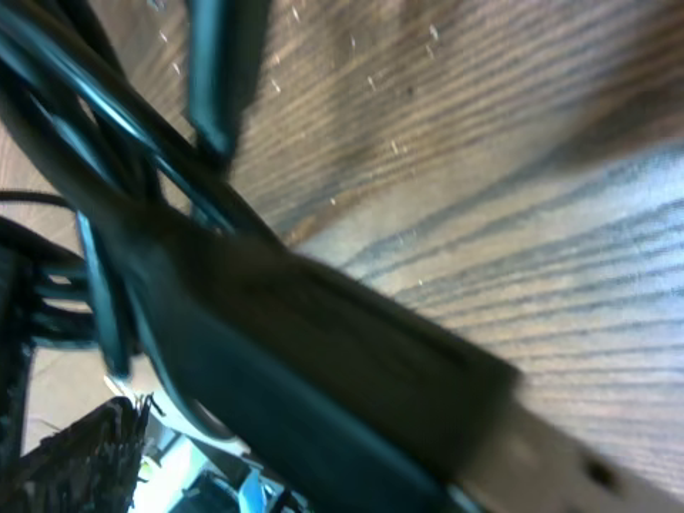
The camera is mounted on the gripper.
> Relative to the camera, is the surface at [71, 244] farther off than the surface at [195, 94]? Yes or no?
Yes.
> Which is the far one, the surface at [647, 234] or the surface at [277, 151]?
surface at [277, 151]
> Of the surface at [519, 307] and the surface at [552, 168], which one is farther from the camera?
surface at [519, 307]
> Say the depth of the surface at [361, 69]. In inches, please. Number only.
4.7
